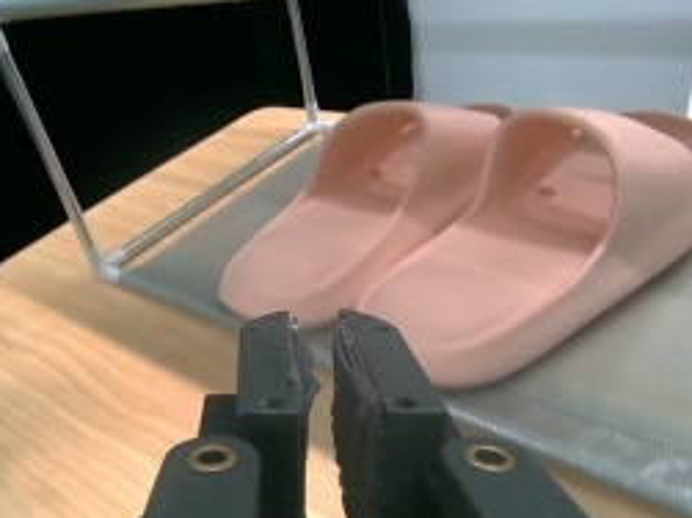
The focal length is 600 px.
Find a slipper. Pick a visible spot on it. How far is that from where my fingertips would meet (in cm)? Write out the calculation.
Where the fingertips would meet: at (310, 361), depth ≈ 11.2 cm
Slipper: at (616, 235), depth ≈ 27.9 cm
Forward = object depth - fingertip depth = 27.9 - 11.2 = 16.7 cm
Right of the fingertips ≈ 15.6 cm
Down from the fingertips ≈ -4.9 cm
Total distance = sqrt(forward^2 + right^2 + down^2) = sqrt(16.7^2 + 15.6^2 + (-4.9)^2) = 23.4 cm
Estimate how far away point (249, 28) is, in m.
1.40
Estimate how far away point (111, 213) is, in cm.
53.2
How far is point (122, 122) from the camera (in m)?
1.23
